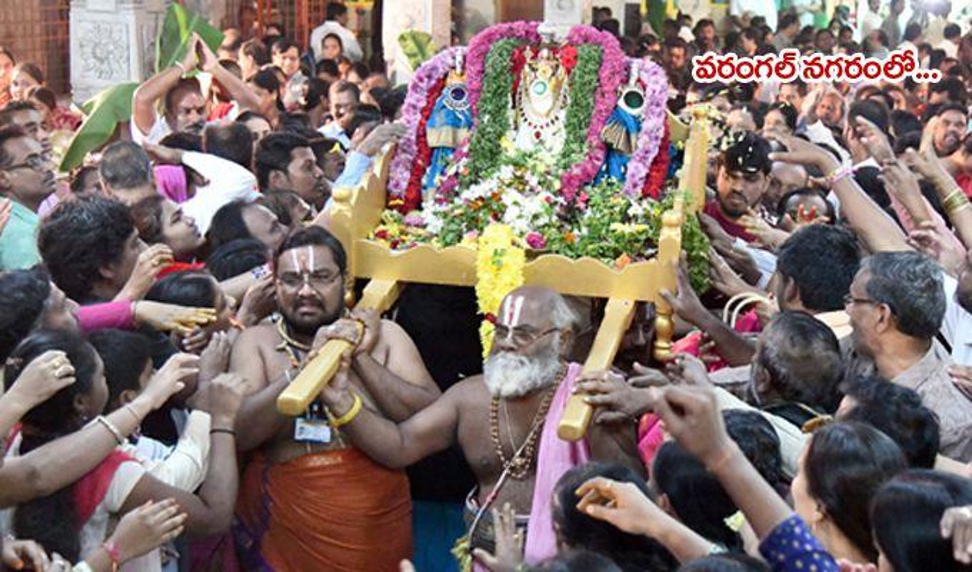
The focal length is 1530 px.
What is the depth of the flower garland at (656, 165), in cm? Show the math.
Edges: (667, 119), (643, 197)
Real span ≈ 33.3 cm
Span in pixels = √((667 − 643)² + (197 − 119)²) = 82 px
Depth = focal length × real span / span in pixels = 1530 × 33.3 / 82 = 621.3 cm
